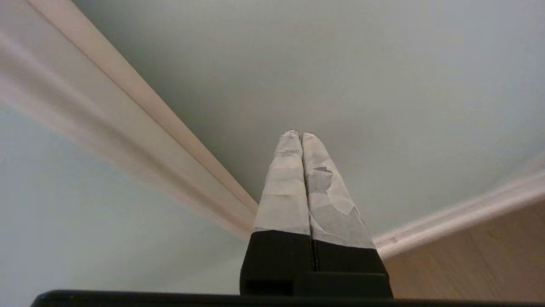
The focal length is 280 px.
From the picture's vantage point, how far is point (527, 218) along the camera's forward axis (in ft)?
2.805

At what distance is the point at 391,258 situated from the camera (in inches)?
34.12

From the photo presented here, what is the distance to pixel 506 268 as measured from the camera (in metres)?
0.799

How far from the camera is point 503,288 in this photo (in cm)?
77.7

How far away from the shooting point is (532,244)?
0.816 meters

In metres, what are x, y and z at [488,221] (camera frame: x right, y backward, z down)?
(0.693, -0.874, 0.213)

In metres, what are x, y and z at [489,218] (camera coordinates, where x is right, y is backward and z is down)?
(0.692, -0.871, 0.203)

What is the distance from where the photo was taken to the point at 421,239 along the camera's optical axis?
2.649 feet

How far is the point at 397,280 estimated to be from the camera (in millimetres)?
831

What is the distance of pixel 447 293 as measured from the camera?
789 mm

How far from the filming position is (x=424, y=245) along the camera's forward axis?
2.864 feet
